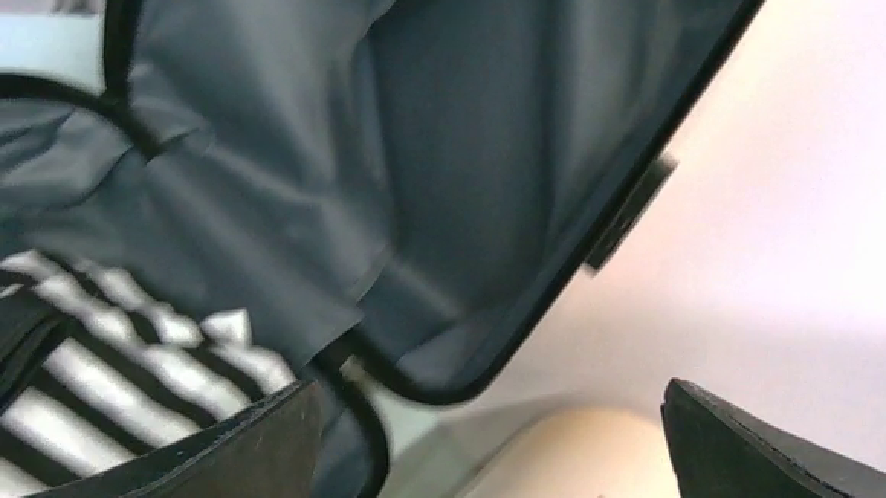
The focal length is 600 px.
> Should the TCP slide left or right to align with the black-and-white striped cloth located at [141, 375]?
left
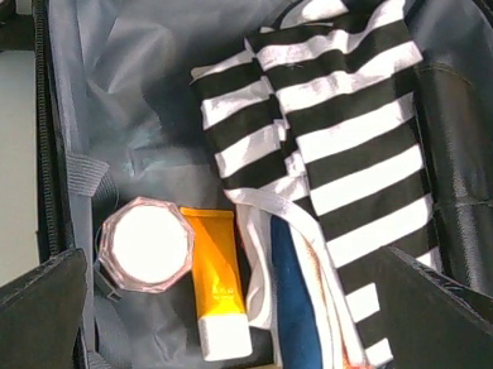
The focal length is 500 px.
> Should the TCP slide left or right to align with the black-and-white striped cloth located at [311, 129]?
right
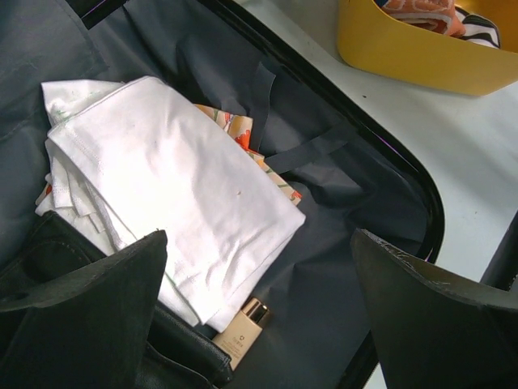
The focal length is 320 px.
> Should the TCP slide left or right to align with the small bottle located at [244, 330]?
left
